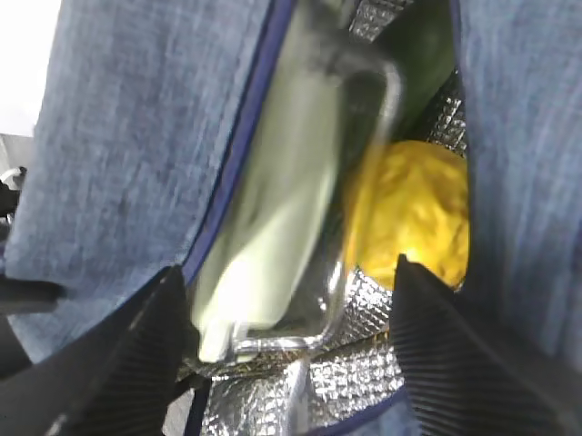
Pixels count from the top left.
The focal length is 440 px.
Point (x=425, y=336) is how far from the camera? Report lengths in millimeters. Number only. 97
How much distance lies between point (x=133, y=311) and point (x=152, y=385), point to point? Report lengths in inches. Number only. 0.7
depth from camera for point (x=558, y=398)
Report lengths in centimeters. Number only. 6.3
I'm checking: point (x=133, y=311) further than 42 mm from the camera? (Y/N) Y
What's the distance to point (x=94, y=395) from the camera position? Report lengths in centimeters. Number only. 6.6
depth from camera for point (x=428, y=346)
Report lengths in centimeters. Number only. 9.5
